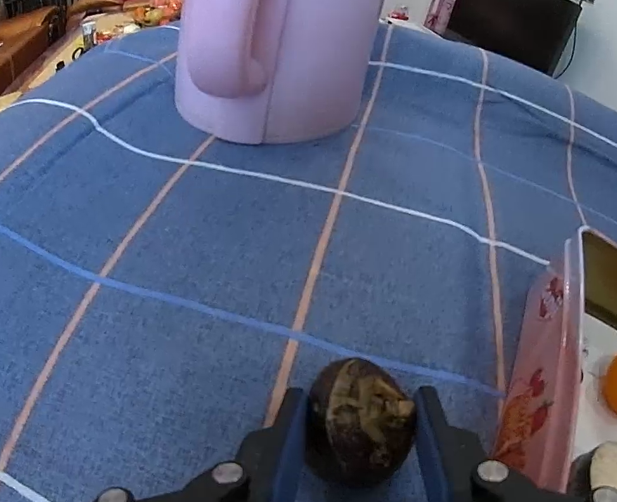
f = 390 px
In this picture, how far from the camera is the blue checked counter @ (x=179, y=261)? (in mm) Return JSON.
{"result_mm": 161}
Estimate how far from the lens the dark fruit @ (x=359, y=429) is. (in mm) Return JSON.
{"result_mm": 97}
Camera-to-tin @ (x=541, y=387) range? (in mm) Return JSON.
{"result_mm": 109}
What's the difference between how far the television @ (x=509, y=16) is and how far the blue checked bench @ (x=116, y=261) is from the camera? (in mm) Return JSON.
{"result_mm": 1167}
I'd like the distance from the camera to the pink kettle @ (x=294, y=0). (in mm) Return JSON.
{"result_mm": 174}
